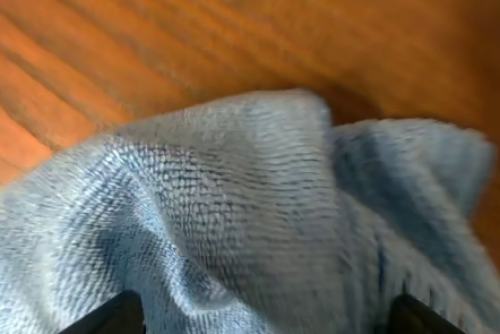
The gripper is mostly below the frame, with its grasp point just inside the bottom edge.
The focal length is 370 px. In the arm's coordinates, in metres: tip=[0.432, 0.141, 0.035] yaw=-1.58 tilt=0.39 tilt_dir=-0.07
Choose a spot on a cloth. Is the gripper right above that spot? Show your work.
Cloth: pixel (270, 217)
Going straight down, the gripper lands at: (262, 321)
Offset right in the picture ≈ 0.002 m
Offset up in the picture ≈ 0.027 m
Picture right, in the arm's axes = (cos(yaw), sin(yaw)) = (cos(-1.58), sin(-1.58)) = (-0.009, -1.000)
Picture up, in the arm's axes = (-sin(yaw), cos(yaw)) = (1.000, -0.009)
Move = offset right × picture right + offset up × picture up = 0.002 × (-0.009, -1.000) + 0.027 × (1.000, -0.009) = (0.027, -0.002) m
Target = tip + move = (0.432, 0.141) + (0.027, -0.002) = (0.459, 0.139) m
Distance to move = √(0.027² + (-0.002)²) = 0.027 m
Lined up (within 0.02 m)? 0.027 ≥ 0.02, so no
